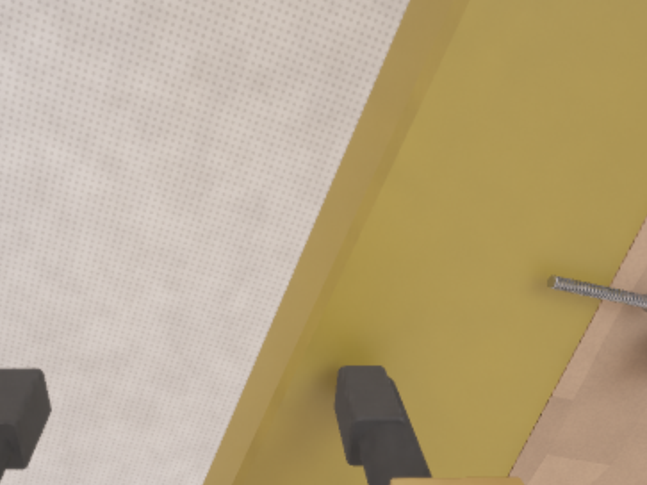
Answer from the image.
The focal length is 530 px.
<question>The bolt @ 612,295 or the spot at 262,118, farther from camera?</question>
<answer>spot at 262,118</answer>
<question>Which one is closer to the lens, the spot at 66,52 or the spot at 542,193, in this image?</question>
<answer>spot at 542,193</answer>
<question>Depth of the spot at 352,180 from the viewer (cm)?</question>
<answer>12.1</answer>
<question>Give me the depth of the spot at 107,382. Measure in cm.</question>
<answer>102.9</answer>
<question>Please tell me the depth of the spot at 134,443 as seen from the camera. Measure in cm.</question>
<answer>109.9</answer>
<question>Let me check the distance from the spot at 134,443 to the bolt @ 612,295. Measure in cm.</question>
<answer>116.7</answer>
<question>Find the depth of the spot at 430,31. Measure in cm.</question>
<answer>10.5</answer>
<question>Now find how far the spot at 430,31 is from the spot at 107,382. Measure in cm.</question>
<answer>108.5</answer>
